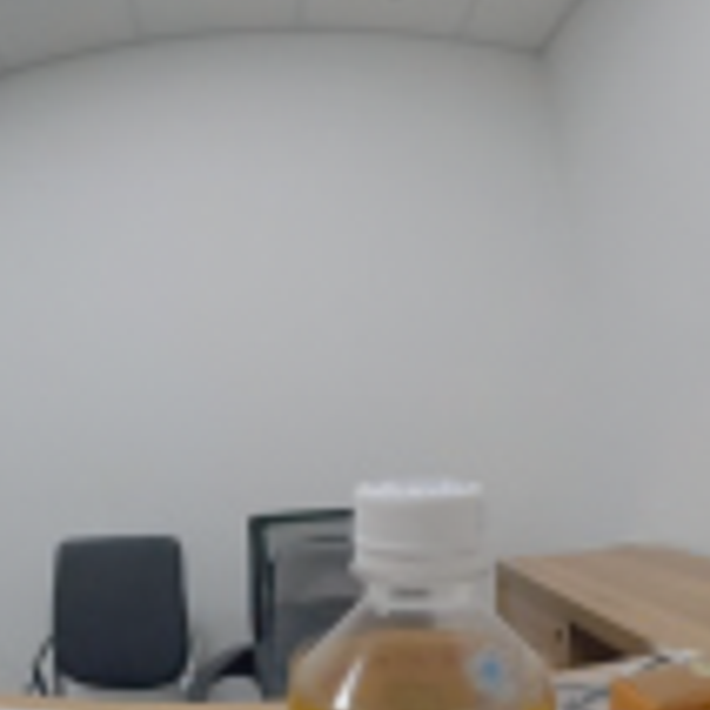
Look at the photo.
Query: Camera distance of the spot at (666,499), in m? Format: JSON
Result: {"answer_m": 1.304}
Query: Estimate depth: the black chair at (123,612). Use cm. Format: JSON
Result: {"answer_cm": 127.6}
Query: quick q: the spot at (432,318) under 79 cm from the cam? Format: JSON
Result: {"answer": false}
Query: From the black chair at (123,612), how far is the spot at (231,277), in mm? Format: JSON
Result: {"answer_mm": 972}
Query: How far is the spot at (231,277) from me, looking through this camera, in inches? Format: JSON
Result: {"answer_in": 67.3}
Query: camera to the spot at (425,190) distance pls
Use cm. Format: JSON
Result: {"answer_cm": 184.4}
